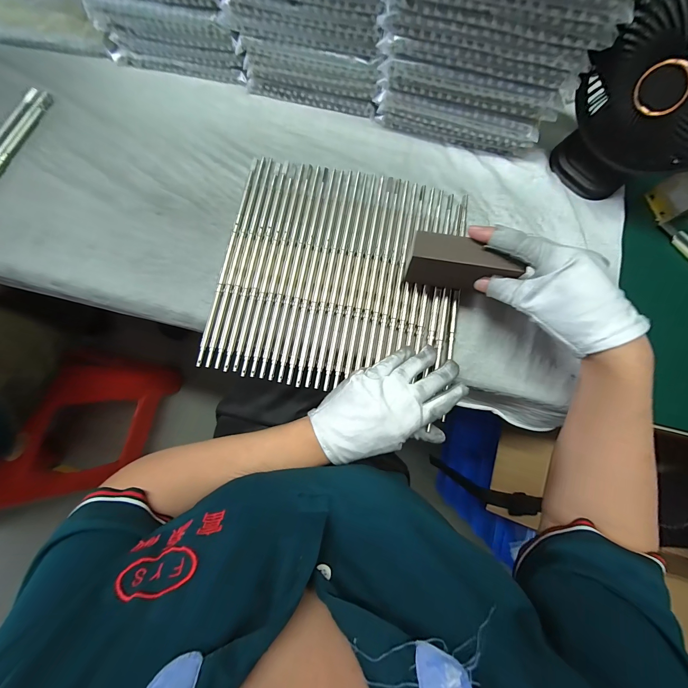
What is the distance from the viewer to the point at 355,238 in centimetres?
34.6

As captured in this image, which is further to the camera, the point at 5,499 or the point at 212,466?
the point at 5,499

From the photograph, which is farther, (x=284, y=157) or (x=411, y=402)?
(x=284, y=157)

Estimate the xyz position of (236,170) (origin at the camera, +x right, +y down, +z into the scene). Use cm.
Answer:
(-13.3, -21.5, 37.0)

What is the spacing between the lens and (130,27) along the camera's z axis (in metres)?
0.361

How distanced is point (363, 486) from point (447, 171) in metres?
0.370

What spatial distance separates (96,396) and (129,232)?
65.3 centimetres

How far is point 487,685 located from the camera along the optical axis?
0.146 m

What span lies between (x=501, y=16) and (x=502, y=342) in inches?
11.16

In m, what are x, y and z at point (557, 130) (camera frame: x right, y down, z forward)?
(0.268, -0.269, 0.374)

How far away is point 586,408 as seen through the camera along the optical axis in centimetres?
25.5

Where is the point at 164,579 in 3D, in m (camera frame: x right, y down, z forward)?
(-0.110, 0.145, 0.182)

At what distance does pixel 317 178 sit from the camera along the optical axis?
364 mm

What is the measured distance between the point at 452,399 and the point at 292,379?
6.39 inches

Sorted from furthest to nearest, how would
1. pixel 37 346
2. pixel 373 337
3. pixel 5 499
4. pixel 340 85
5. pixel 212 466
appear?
pixel 5 499, pixel 37 346, pixel 340 85, pixel 373 337, pixel 212 466

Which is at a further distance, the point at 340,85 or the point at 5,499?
the point at 5,499

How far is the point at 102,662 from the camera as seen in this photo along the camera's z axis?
0.148 meters

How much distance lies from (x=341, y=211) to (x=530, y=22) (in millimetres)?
218

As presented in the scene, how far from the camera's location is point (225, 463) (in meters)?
0.273

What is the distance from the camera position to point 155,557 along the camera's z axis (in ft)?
0.650

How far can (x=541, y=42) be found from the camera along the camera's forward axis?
0.253 m

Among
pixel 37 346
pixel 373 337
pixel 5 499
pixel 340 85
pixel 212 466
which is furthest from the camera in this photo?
pixel 5 499

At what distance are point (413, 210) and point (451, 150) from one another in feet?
0.336
